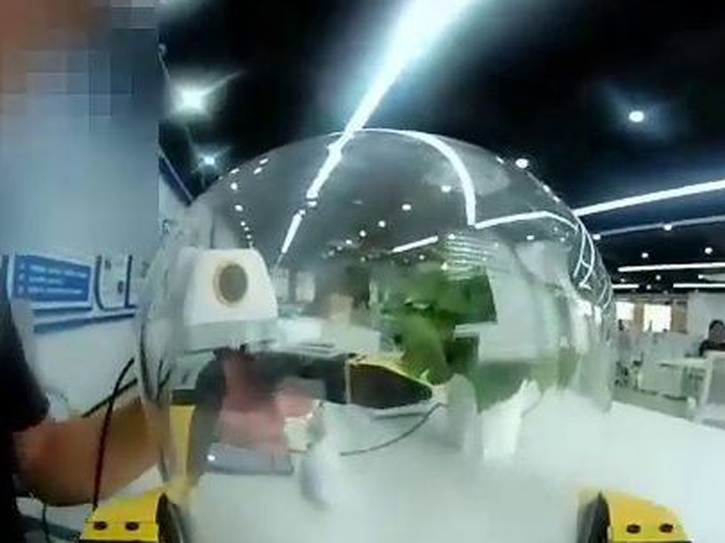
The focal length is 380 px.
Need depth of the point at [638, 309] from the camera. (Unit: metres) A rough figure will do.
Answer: 4.44 m.
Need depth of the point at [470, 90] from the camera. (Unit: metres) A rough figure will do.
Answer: 2.73 m.
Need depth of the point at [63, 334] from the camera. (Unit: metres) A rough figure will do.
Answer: 1.82 m.
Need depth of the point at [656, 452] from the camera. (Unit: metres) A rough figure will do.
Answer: 0.50 m.
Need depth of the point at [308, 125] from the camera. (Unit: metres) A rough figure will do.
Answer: 3.53 m.
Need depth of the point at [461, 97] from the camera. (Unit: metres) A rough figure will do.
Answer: 2.83 m.
